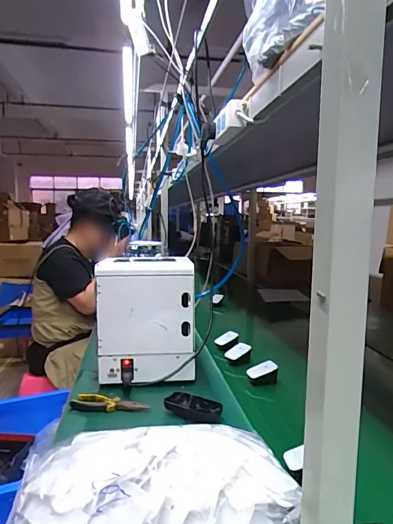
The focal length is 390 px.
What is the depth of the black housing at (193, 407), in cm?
74.3
